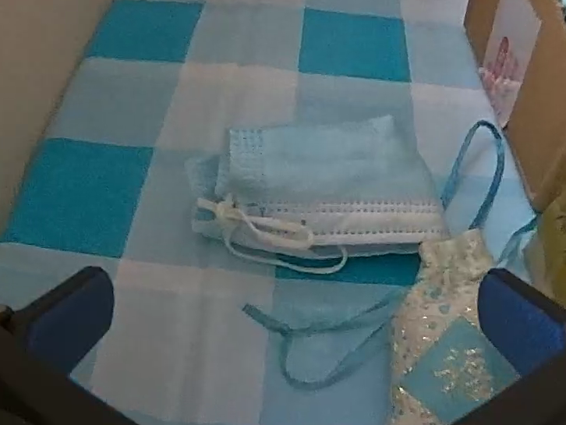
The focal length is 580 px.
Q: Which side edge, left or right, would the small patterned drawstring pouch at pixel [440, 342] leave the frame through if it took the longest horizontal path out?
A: left
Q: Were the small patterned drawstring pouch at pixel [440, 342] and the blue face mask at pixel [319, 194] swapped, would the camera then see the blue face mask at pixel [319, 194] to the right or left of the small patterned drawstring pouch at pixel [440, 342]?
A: right
